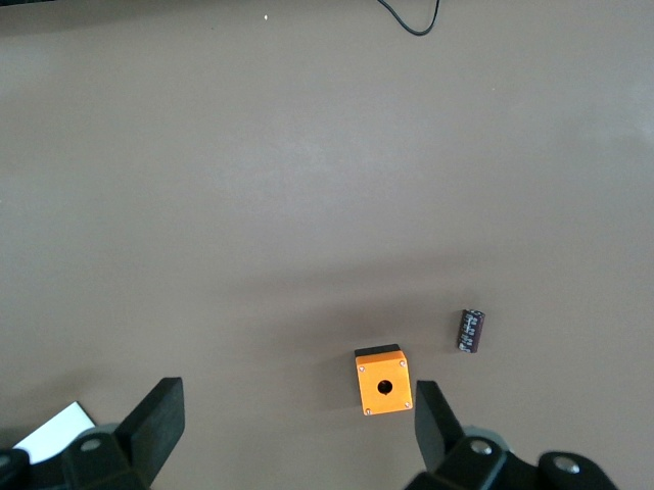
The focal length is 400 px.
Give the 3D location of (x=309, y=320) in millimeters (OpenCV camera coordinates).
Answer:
(-32, 116, 623)

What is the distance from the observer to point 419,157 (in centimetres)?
59.9

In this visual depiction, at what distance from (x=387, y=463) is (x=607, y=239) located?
505 millimetres

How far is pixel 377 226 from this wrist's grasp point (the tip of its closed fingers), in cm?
46.2

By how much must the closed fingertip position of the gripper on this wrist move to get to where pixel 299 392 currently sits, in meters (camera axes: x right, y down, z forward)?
(-0.037, 0.176, 0.472)

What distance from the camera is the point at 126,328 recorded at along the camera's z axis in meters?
0.622

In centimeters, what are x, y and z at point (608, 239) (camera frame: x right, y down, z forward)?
(43.7, -1.1, 61.4)

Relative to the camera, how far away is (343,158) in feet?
1.961

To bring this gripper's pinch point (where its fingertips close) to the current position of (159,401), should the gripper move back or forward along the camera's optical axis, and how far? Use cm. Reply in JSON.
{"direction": "back", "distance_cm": 3.4}

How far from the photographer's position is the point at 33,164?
594 millimetres

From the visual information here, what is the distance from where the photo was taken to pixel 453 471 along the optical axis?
9.6cm

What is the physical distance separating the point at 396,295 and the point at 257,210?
0.832ft

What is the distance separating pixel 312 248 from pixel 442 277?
0.686 feet

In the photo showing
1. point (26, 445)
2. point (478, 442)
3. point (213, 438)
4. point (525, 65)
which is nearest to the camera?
point (478, 442)

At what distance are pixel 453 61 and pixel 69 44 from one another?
56.7cm

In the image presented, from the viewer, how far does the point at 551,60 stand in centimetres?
58.5

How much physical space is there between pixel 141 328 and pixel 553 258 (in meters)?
0.658

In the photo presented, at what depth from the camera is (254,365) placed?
2.069ft

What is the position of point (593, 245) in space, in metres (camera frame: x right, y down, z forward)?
(0.413, -0.002, 0.615)

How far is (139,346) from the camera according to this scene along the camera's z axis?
2.053 feet

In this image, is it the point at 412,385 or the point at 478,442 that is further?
the point at 412,385

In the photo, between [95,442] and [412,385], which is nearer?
[95,442]

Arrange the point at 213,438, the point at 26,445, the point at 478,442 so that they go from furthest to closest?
1. the point at 213,438
2. the point at 26,445
3. the point at 478,442

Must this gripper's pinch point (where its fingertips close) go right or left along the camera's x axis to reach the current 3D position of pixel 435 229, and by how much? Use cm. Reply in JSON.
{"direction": "right", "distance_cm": 17.5}

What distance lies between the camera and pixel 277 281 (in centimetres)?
61.6

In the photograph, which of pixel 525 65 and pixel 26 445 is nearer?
pixel 26 445

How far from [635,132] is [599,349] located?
344 mm
